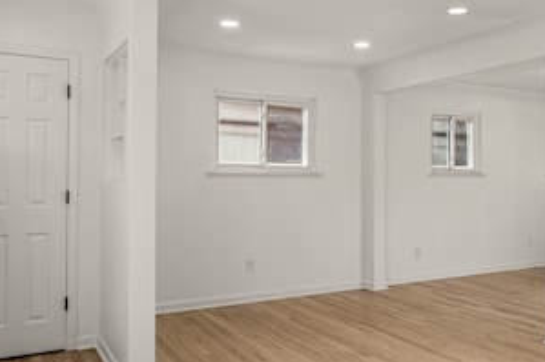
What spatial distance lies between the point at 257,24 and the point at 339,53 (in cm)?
125

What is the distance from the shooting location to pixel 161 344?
426 centimetres

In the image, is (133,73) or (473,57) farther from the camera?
(473,57)

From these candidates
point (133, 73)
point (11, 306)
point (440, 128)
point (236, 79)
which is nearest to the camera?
point (133, 73)

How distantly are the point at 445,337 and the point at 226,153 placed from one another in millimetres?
2716

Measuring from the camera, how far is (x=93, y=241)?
166 inches

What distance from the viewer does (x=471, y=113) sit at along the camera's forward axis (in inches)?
269

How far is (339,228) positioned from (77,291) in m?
2.90

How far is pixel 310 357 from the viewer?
3867mm

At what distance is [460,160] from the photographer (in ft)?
22.5

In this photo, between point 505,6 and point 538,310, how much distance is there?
286 cm

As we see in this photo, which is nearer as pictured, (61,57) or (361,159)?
(61,57)

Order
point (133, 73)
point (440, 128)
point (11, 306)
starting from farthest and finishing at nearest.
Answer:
point (440, 128)
point (11, 306)
point (133, 73)

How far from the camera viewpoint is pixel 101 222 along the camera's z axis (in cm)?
420

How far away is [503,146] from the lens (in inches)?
277

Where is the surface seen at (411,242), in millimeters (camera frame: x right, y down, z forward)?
(1641, 724, 6413)

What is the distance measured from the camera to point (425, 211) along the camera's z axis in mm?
6491

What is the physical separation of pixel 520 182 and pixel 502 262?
111cm

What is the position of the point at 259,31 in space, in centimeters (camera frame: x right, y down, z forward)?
(-9, -126, 468)

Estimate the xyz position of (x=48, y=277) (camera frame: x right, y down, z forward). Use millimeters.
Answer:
(-1545, 672, 4104)

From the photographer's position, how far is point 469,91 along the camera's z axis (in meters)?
6.79

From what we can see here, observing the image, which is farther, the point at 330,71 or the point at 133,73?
the point at 330,71

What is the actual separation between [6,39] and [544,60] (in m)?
3.93
